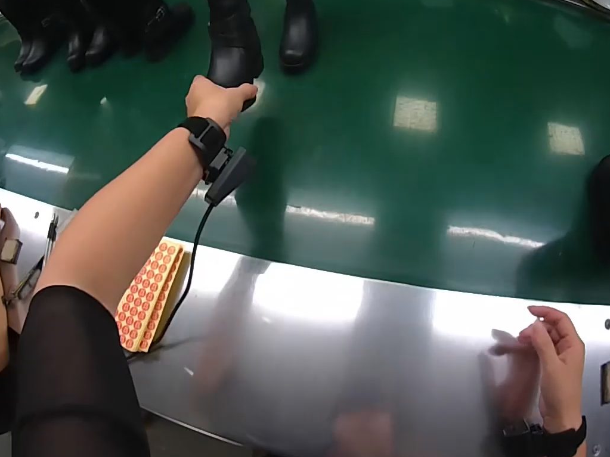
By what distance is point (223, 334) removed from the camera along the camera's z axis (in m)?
0.56

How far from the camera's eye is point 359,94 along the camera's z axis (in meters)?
1.69

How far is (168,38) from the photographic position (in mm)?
728

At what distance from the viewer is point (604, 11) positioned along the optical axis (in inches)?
25.87

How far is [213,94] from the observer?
1.268ft

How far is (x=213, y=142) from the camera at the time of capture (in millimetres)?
368

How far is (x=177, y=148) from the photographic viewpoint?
0.33 meters

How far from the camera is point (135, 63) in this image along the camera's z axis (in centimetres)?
75.3
